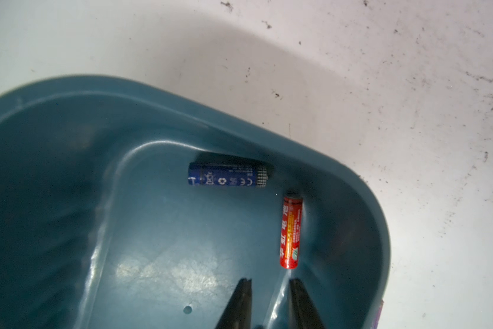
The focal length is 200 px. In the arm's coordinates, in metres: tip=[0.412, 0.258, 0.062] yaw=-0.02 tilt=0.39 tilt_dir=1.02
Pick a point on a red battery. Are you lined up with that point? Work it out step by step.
Red battery: pixel (293, 202)
Going straight down, the gripper lands at: (252, 242)
Gap right in the picture ≈ 0.026 m
Gap up in the picture ≈ 0.028 m
Picture right, in the arm's axes = (cos(yaw), sin(yaw)) = (cos(-0.02), sin(-0.02)) = (1.000, -0.020)
Picture up, in the arm's axes = (-sin(yaw), cos(yaw)) = (0.020, 1.000)
Move = gap right × picture right + gap up × picture up = 0.026 × (1.000, -0.020) + 0.028 × (0.020, 1.000) = (0.027, 0.027) m
Target = tip + move = (0.412, 0.258) + (0.027, 0.027) = (0.439, 0.285) m
Distance to move = √(0.027² + 0.027²) = 0.038 m
Lined up (within 0.02 m)? 0.038 ≥ 0.02, so no
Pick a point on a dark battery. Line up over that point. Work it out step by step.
Dark battery: pixel (204, 174)
Going straight down, the gripper lands at: (252, 242)
Gap right in the picture ≈ -0.031 m
Gap up in the picture ≈ 0.047 m
Picture right, in the arm's axes = (cos(yaw), sin(yaw)) = (cos(-0.02), sin(-0.02)) = (1.000, -0.020)
Picture up, in the arm's axes = (-sin(yaw), cos(yaw)) = (0.020, 1.000)
Move = gap right × picture right + gap up × picture up = -0.031 × (1.000, -0.020) + 0.047 × (0.020, 1.000) = (-0.030, 0.048) m
Target = tip + move = (0.412, 0.258) + (-0.030, 0.048) = (0.382, 0.306) m
Distance to move = √((-0.030)² + 0.048²) = 0.057 m
Lined up before the move (within 0.02 m)? 0.057 ≥ 0.02, so no
